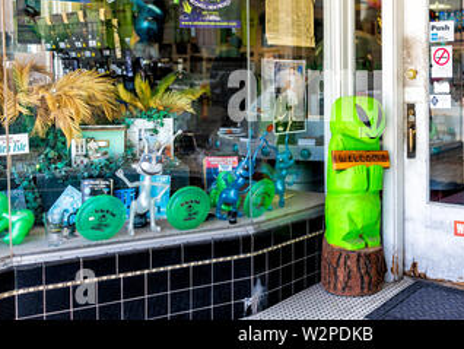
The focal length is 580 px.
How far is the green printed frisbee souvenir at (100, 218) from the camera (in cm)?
288.2
